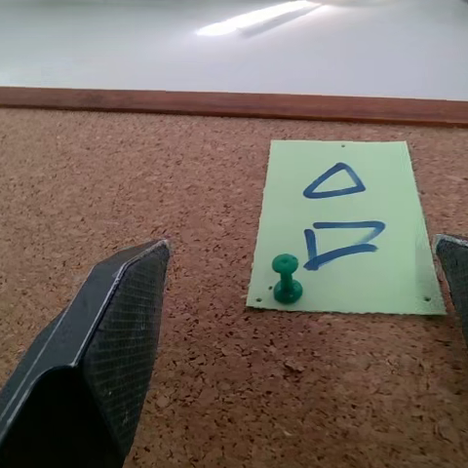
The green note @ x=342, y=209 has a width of 5.7cm.
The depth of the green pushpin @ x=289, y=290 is 11.5cm.
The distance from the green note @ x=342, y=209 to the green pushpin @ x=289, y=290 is 4.2cm.
